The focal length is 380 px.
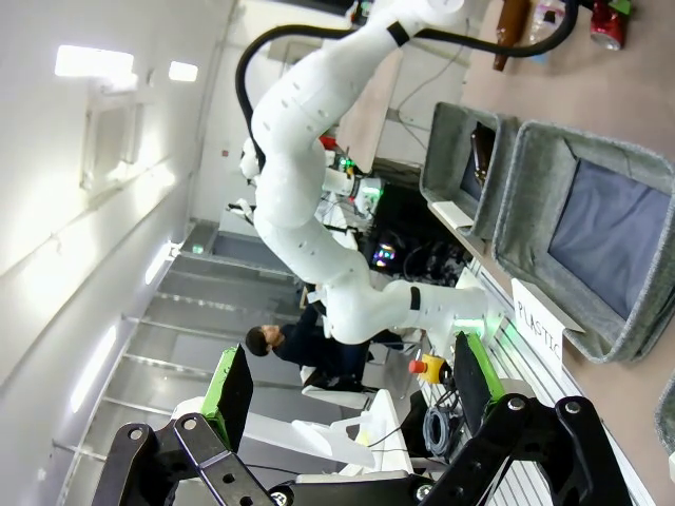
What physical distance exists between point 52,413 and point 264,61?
14.657 feet

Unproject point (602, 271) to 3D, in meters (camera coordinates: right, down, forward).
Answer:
(0.347, 0.014, 0.421)

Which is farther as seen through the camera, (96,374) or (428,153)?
(96,374)

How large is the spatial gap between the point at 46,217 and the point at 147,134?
1.619 m

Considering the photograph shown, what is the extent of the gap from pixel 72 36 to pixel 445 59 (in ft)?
7.700

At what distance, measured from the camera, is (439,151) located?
81.8 centimetres

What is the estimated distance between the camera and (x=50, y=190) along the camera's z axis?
78.91 inches

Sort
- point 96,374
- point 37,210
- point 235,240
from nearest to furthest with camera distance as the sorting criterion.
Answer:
point 37,210
point 96,374
point 235,240

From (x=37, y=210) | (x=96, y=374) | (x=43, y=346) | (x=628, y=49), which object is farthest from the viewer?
(x=96, y=374)

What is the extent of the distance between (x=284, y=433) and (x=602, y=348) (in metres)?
0.810

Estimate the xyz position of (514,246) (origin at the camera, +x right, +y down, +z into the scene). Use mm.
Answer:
(273, -22, 554)

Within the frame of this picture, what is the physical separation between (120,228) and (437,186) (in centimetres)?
320.4

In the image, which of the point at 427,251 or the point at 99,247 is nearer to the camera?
the point at 427,251

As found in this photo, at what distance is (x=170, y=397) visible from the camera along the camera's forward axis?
10.873 feet

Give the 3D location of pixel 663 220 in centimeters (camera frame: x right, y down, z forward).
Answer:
(37.5, -4.6, 32.6)

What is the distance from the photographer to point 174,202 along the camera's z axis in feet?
15.008

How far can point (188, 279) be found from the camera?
4.737m

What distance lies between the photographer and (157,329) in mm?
3939

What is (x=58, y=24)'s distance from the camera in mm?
1563

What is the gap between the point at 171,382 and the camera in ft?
11.326

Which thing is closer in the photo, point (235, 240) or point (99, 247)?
point (99, 247)

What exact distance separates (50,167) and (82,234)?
2.299 feet

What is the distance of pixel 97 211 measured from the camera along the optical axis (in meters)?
2.666
